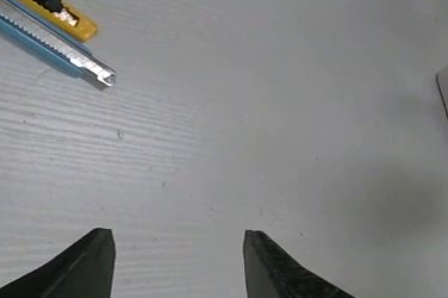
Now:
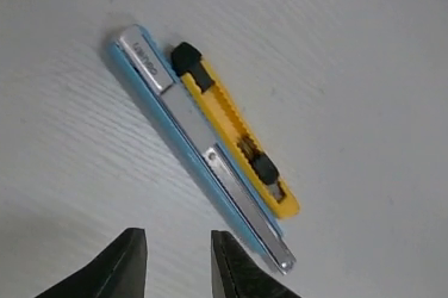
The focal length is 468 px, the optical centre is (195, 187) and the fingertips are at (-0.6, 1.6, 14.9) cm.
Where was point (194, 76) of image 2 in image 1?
out of view
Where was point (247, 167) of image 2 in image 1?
[27, 0]
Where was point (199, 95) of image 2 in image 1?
out of view
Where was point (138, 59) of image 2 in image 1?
out of view
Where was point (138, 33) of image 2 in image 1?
out of view
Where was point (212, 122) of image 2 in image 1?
out of view
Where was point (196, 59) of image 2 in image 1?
out of view
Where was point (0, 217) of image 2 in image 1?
out of view
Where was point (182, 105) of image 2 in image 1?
out of view
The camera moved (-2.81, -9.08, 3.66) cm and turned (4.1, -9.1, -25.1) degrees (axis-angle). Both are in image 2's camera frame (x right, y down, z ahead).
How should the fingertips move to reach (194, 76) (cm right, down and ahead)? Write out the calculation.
Match in image 1: out of view, so can't triangulate
Depth ≈ 19.9 cm
Right of the camera = (x − centre x) × depth ÷ focal length = (194 − 195) × 19.9 ÷ 468 = 0.0 cm
Down from the camera = (y − centre y) × depth ÷ focal length = (76 − 187) × 19.9 ÷ 468 = -4.7 cm
From the fingertips = (right, down, depth) − fingertips = (0.0, -4.7, 19.9) − (-0.6, 1.6, 14.9) = (0.6, -6.3, 5.0) cm
Between the fingers? no
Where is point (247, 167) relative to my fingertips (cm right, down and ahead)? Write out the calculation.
Match in image 1: (27, 0)
Lens distortion: small
Corrected for the turn = (27, 0) rotated by (-4.1, 9.1, 25.1) degrees = (190, 7)
Shift in y = 7 − 167 = -160 px
Pixels from centre = 7 − 187 = -180 px
Depth = (focal length × move down − pixels from centre × move ahead) ÷ shift = (468 × (-9.08) − (-180) × 3.66) ÷ (-160) = (-4249.44 − (-658.8)) ÷ (-160) = -3590.64 ÷ (-160) = 22.4 cm
Right of the camera = (x − centre x) × depth ÷ focal length = (247 − 195) × 22.4 ÷ 468 = 2.5 cm
Down from the camera = (y − centre y) × depth ÷ focal length = (167 − 187) × 22.4 ÷ 468 = -1.0 cm
From the fingertips = (right, down, depth) − fingertips = (2.5, -1.0, 22.4) − (-0.6, 1.6, 14.9) = (3.1, -2.6, 7.5) cm
Between the fingers? no
